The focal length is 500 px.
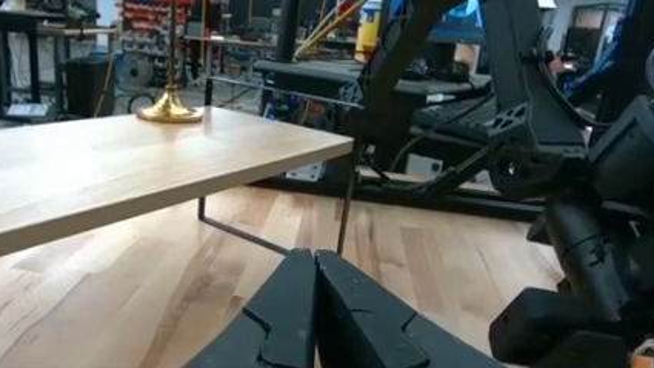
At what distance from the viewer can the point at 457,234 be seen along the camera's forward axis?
1.986 ft

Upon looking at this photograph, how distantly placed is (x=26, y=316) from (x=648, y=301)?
1.369ft

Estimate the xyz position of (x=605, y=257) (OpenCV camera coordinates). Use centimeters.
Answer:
(17.7, 4.8, 34.1)

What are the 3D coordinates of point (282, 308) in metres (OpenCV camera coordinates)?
(-0.007, 0.019, 0.076)

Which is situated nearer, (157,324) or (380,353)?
(380,353)

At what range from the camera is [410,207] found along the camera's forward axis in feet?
2.22

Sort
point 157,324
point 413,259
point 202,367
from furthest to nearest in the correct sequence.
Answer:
1. point 413,259
2. point 157,324
3. point 202,367

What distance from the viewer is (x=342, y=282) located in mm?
88

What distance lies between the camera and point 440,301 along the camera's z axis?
1.499 feet

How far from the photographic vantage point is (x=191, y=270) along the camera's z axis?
434mm

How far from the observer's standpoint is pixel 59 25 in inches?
106.94

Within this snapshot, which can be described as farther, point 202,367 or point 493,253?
point 493,253

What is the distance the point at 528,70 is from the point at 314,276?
39.4 cm

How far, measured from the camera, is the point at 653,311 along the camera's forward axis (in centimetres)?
32.2

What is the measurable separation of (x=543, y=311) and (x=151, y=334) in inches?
10.44

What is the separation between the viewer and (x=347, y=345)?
0.08 m

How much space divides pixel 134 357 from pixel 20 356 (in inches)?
2.95

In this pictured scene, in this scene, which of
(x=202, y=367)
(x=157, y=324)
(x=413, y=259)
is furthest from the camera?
(x=413, y=259)

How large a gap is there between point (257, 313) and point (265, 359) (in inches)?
0.51

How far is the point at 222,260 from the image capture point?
0.46 metres

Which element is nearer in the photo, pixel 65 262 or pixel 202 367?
pixel 202 367

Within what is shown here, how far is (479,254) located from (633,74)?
1.038 ft

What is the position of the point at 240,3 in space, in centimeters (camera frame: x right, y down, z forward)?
(-53.2, -110.0, 299.1)
